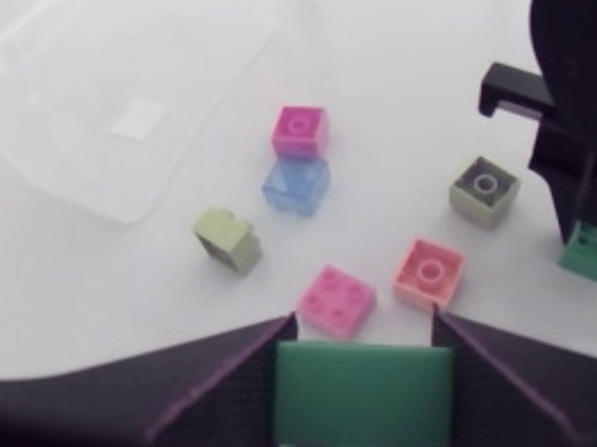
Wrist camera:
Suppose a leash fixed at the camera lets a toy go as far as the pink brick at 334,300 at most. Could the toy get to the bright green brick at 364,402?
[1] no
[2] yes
[2]
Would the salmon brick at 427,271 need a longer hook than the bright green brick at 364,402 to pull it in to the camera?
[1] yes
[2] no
[1]
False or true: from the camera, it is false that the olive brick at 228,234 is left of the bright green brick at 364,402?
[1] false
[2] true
[1]
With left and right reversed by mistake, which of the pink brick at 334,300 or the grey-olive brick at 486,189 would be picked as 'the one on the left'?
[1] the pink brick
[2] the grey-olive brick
[2]
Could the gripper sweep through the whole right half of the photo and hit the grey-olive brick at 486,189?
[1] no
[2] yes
[2]
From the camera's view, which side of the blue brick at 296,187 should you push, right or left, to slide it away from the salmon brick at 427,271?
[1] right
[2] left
[1]
